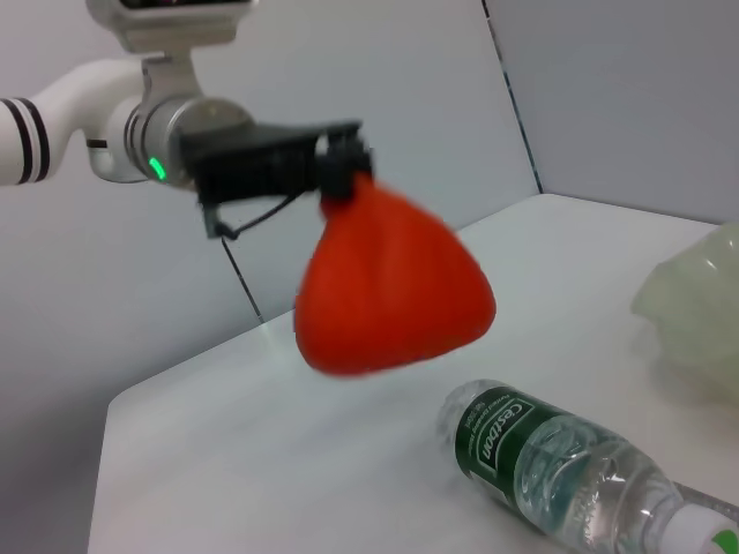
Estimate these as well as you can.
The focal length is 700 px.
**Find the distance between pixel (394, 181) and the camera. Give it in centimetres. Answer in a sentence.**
The z-distance from the camera to pixel (394, 181) is 86.2 cm.

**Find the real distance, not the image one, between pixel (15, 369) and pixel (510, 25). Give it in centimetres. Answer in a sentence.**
The Euclidean distance from pixel (15, 369) to pixel (510, 25) measures 67.5 cm.

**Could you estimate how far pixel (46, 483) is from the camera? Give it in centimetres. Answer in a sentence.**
The camera is separated from pixel (46, 483) by 82.3 cm.

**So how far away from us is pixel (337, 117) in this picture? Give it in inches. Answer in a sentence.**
In this image, the depth of pixel (337, 117) is roughly 32.3 in.

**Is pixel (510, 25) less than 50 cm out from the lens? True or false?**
False.

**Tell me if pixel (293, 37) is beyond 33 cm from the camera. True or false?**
True.

